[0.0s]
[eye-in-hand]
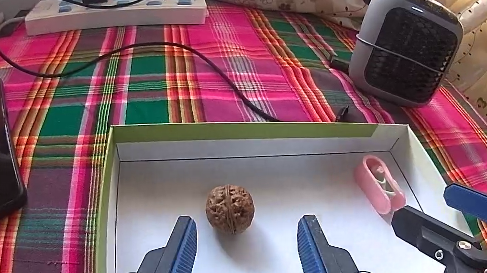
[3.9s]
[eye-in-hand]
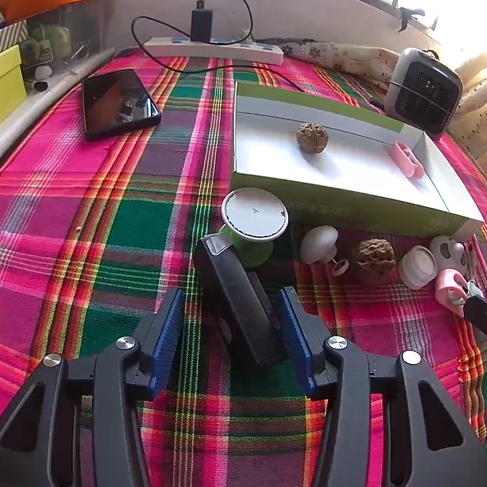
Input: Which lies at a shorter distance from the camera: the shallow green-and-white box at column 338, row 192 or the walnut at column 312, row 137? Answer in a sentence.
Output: The shallow green-and-white box is nearer.
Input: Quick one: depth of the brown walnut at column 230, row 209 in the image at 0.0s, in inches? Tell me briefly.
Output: Maybe 6.4 inches.
